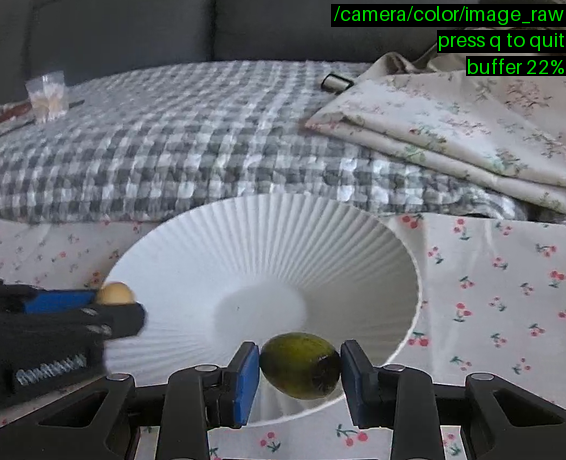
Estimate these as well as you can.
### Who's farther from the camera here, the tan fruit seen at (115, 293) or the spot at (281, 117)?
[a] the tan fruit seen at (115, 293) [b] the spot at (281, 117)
[b]

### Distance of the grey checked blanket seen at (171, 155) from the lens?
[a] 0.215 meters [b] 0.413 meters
[b]

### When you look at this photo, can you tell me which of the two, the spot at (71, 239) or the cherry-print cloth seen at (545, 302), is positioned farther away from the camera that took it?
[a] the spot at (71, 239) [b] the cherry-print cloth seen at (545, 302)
[a]

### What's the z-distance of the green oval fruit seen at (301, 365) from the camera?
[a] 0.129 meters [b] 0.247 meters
[a]

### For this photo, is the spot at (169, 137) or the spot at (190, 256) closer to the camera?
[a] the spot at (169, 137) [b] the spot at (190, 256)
[b]

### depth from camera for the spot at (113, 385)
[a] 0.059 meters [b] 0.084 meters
[b]

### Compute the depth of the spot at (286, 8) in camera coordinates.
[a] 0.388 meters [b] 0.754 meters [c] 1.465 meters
[b]

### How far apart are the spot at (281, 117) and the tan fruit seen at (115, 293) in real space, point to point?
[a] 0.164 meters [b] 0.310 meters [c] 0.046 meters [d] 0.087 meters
[b]

